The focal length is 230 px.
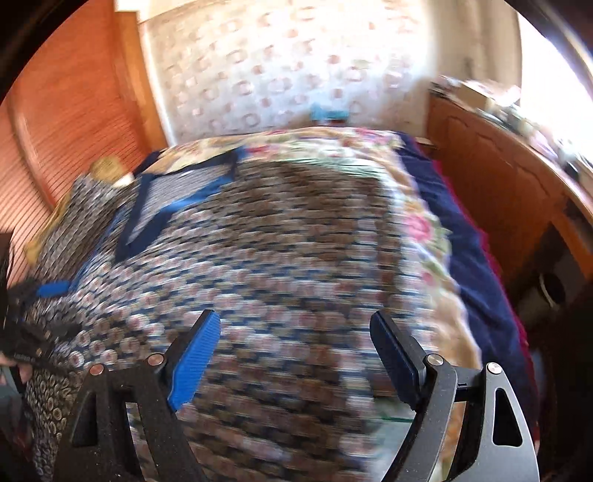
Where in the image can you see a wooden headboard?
[67, 122]

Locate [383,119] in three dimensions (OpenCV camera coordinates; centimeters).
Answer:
(71.1, -108.0, 155.1)

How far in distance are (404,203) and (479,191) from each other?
0.799 metres

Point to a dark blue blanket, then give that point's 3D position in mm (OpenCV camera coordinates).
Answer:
(474, 266), at (478, 38, 480)

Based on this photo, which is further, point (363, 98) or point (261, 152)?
point (363, 98)

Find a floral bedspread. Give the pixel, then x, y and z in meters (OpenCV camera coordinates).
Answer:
(419, 222), at (0.373, -0.091, 0.623)

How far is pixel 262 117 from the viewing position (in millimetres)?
1687

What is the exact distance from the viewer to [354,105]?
4.989 feet

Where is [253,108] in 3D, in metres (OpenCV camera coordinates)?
(-0.350, -1.196, 1.624)

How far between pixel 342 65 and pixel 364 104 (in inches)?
14.58

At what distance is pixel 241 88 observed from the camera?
1.486 metres

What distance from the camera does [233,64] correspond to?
4.356 ft

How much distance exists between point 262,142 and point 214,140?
0.356 meters

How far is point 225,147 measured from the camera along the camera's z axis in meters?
1.147

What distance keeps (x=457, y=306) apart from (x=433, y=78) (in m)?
1.859

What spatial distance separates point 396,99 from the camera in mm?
1411

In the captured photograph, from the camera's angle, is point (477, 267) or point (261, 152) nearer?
point (477, 267)

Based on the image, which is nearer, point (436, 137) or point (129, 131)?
point (129, 131)

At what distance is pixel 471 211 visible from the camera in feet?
3.594

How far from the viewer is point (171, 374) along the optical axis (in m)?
0.067
